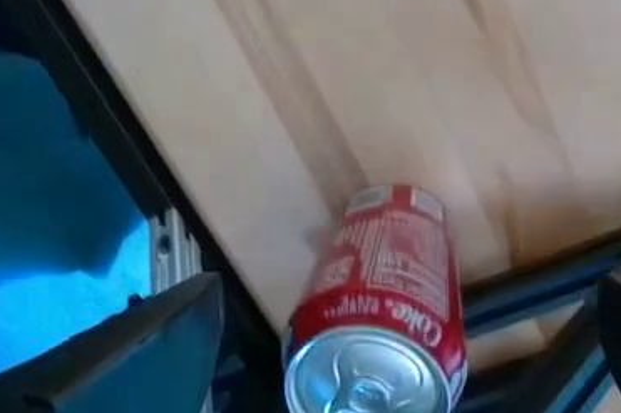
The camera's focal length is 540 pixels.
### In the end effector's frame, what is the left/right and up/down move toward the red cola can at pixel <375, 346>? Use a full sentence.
The sideways and vertical offset from the gripper's axis to the red cola can at pixel <375, 346> is 9 mm left and 52 mm down.

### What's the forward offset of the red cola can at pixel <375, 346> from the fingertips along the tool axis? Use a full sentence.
The forward distance from the fingertips along the approach axis to the red cola can at pixel <375, 346> is 58 mm.

